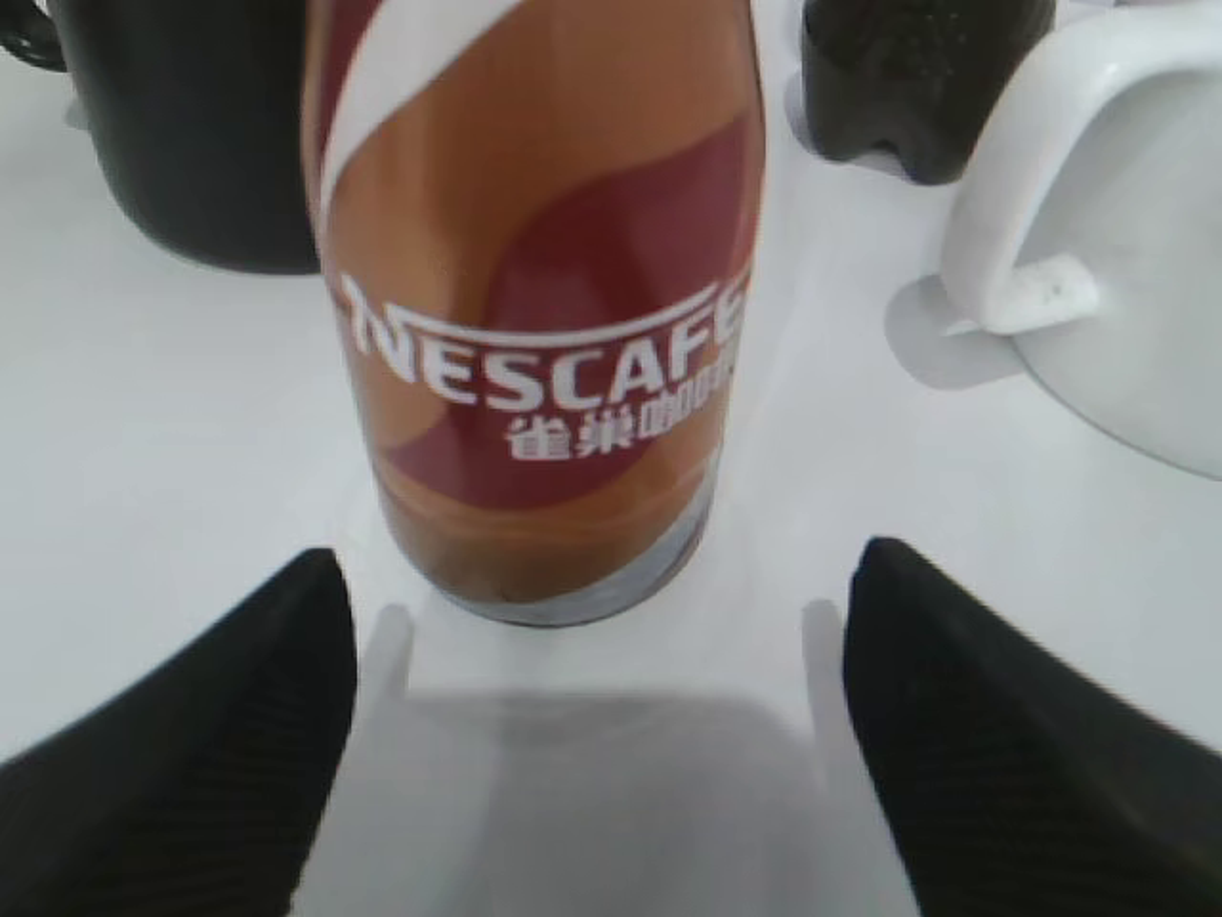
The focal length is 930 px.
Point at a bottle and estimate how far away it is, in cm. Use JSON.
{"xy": [537, 170], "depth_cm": 8.9}
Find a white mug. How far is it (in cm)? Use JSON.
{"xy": [1083, 243], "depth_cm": 17.2}
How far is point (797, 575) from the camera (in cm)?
15.8
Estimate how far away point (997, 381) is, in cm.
19.2
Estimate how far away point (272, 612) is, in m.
0.099
